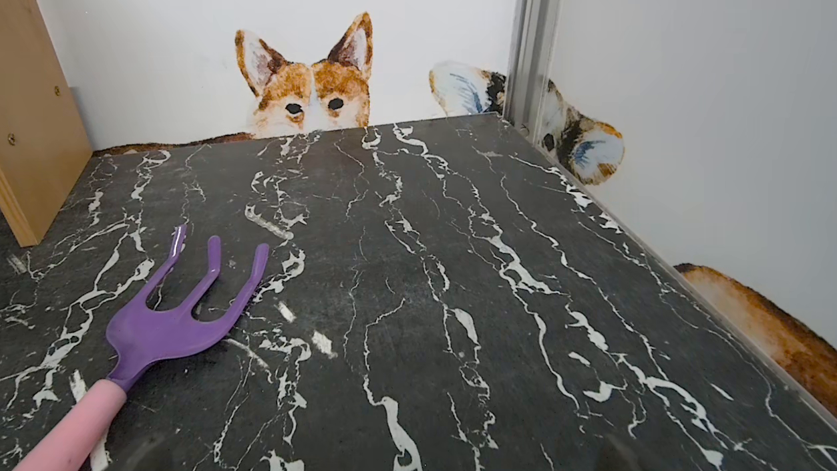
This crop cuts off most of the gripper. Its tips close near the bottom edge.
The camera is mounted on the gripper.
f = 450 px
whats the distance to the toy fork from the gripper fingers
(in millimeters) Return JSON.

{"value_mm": 218}

